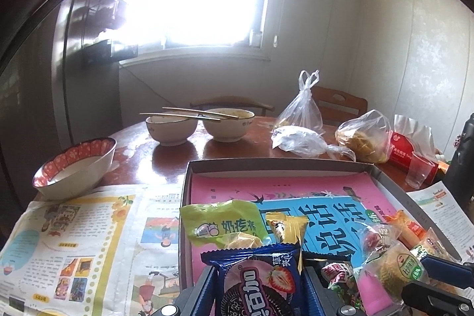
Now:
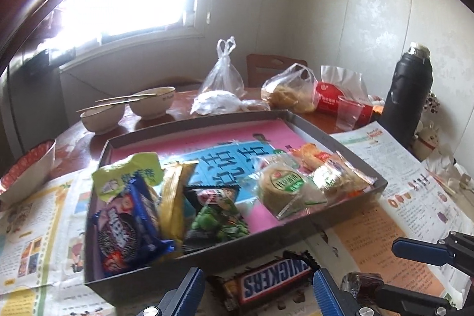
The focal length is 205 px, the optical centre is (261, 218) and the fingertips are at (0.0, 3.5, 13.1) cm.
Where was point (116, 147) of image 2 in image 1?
[196, 172]
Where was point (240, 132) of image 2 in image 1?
[330, 183]
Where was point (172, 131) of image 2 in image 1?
[262, 168]
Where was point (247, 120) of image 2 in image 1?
[335, 169]
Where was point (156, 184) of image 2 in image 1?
[259, 239]
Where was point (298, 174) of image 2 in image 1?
[414, 258]
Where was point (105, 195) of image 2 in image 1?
[200, 240]
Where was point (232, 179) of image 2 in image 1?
[336, 242]
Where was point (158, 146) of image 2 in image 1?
[246, 183]
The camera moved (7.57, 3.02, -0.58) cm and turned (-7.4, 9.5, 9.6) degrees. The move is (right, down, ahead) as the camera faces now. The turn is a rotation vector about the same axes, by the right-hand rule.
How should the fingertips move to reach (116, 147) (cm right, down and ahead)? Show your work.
In image 1: (196, 172)
Lens distortion: too large to triangulate
Depth by eye ≈ 22.5 cm
Right of the camera ≈ -20.7 cm
Down from the camera ≈ -10.1 cm
Offset = (right, down, depth) - fingertips = (-20.7, -10.1, 22.5) - (0.0, 3.5, 13.1) = (-20.7, -13.6, 9.4) cm
If I closed now, would that point be between the fingertips? no
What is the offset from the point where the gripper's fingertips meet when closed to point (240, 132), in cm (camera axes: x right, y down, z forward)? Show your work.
In image 1: (330, 183)
Lens distortion: too large to triangulate
Depth by eye ≈ 30.2 cm
Right of the camera ≈ -3.2 cm
Down from the camera ≈ -13.4 cm
Offset = (right, down, depth) - fingertips = (-3.2, -13.4, 30.2) - (0.0, 3.5, 13.1) = (-3.2, -16.9, 17.1) cm
If I closed now, would that point be between the fingertips? no
